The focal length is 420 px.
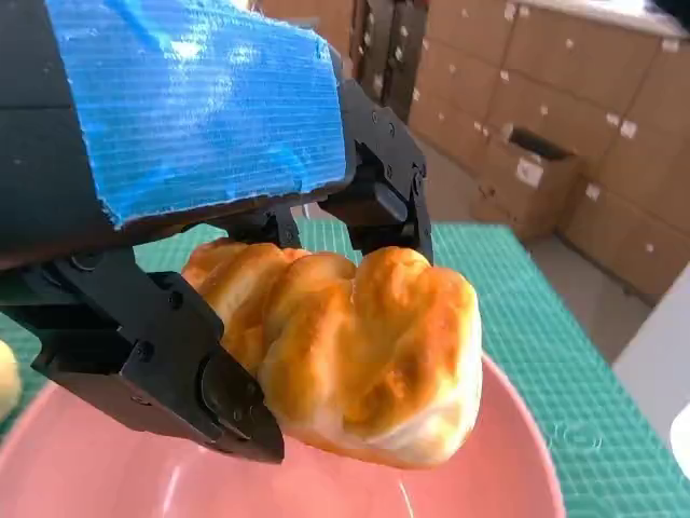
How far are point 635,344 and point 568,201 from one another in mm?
1030

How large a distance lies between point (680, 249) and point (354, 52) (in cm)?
227.9

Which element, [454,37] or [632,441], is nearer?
[632,441]

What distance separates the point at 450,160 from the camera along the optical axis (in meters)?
2.30

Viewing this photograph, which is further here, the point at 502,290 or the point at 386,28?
the point at 386,28

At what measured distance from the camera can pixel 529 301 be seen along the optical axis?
0.38m

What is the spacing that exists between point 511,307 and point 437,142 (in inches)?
85.03

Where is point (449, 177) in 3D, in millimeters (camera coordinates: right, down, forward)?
(531, -424, 2132)

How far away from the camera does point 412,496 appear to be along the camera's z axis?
0.22 meters

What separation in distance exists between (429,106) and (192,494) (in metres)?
2.44

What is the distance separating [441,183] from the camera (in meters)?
2.06

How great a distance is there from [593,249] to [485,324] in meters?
1.58

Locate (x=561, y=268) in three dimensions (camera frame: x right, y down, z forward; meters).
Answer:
(0.844, 0.025, 1.633)

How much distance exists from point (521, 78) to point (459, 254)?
5.690ft

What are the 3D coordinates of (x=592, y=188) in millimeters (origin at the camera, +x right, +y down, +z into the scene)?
(970, -286, 1637)

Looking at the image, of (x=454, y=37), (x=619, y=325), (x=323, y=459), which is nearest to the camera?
(x=323, y=459)

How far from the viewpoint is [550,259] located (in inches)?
65.89

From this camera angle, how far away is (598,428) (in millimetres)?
282

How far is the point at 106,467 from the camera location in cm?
17.8

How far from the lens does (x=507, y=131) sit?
1.82m

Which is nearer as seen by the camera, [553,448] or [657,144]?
[553,448]

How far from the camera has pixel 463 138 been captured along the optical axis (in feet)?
7.22

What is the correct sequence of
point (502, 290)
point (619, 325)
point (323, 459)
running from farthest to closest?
point (619, 325) → point (502, 290) → point (323, 459)
